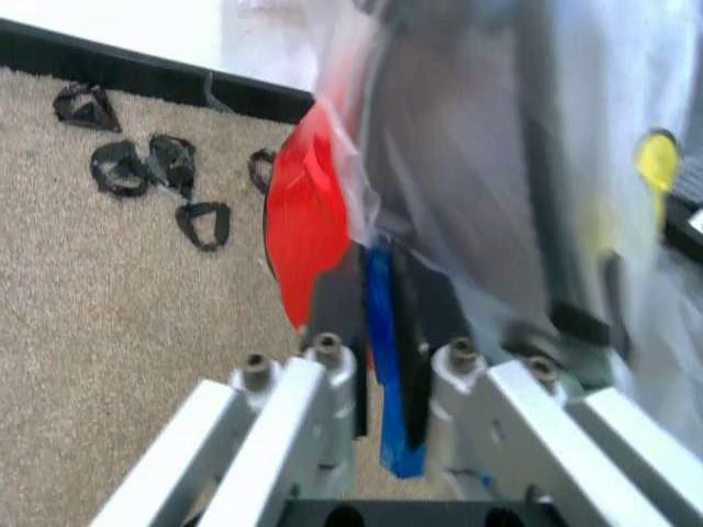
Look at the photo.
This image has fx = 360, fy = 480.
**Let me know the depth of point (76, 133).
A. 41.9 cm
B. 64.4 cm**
A

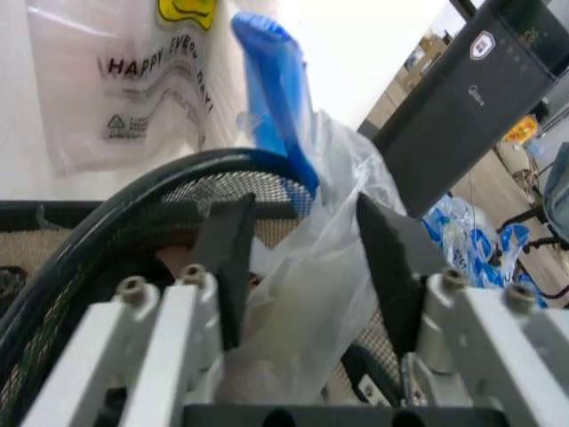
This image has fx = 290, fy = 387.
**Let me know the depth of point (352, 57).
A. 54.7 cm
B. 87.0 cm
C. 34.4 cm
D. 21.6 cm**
A

